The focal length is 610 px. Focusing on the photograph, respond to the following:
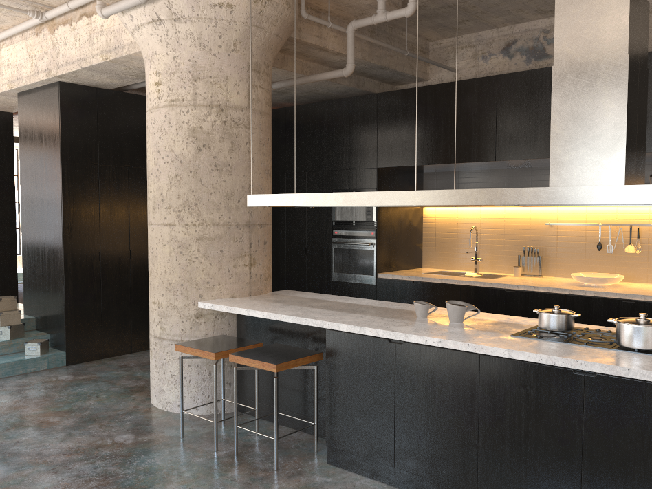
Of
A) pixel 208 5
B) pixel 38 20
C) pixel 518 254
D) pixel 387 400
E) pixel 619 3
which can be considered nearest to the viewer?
pixel 619 3

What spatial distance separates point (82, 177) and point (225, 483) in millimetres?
4176

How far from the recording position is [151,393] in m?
5.28

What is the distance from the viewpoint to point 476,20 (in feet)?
22.4

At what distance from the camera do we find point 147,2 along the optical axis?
4730mm

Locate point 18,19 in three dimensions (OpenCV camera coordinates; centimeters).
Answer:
(-321, -235, 643)

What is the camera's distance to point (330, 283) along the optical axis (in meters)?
7.54

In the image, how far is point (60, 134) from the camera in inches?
254

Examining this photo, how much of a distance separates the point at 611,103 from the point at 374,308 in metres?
2.15

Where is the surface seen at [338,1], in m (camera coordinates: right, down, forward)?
(0.12, -2.31, 5.81)

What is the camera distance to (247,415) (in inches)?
196

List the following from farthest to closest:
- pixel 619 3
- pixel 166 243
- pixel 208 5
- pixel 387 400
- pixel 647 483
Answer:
pixel 166 243 → pixel 208 5 → pixel 387 400 → pixel 619 3 → pixel 647 483

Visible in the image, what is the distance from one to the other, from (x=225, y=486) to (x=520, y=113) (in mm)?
4298

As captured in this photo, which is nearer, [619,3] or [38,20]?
[619,3]

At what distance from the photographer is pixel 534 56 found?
6.81 m

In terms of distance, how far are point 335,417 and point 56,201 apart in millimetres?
4245

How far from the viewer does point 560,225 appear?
667cm

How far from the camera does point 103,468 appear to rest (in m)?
3.94

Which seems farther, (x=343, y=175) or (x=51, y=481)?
(x=343, y=175)

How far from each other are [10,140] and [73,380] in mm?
4136

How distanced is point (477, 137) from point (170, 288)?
3.37 metres

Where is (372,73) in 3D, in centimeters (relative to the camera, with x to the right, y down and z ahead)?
(56, -205, 734)

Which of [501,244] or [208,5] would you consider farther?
[501,244]
